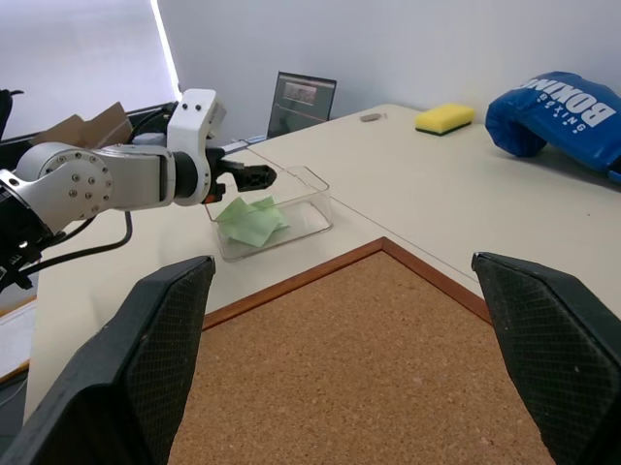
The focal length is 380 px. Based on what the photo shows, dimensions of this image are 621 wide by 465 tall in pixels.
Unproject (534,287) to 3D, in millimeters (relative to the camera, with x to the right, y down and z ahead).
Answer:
(46, 10, 75)

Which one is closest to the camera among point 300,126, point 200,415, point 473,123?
point 200,415

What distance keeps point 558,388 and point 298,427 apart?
0.702 feet

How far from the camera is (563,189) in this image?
48.2 cm

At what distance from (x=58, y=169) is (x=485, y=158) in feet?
1.889

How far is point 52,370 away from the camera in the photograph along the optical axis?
335mm

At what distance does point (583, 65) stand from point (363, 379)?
1.972 feet

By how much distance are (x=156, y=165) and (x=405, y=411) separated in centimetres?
29.6

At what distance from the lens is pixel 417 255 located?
406mm

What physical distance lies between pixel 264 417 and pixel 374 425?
0.075 metres

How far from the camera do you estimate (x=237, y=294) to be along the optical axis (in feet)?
1.297

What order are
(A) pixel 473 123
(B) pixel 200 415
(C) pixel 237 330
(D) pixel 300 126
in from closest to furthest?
(B) pixel 200 415
(C) pixel 237 330
(A) pixel 473 123
(D) pixel 300 126

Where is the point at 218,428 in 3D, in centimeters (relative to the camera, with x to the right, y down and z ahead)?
(-5.9, 13.3, 25.7)

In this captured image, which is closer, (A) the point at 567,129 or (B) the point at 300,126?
(A) the point at 567,129

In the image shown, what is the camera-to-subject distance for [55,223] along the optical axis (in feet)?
0.956

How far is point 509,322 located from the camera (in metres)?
0.084

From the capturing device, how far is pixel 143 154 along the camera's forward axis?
347 millimetres

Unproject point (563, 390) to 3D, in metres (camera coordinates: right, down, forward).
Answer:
(0.046, 0.028, 0.067)

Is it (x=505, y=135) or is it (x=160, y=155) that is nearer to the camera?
(x=160, y=155)

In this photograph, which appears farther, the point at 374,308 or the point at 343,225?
the point at 343,225

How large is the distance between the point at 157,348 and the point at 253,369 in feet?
0.808

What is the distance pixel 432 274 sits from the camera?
1.190 ft

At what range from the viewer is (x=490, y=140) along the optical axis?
2.165 feet
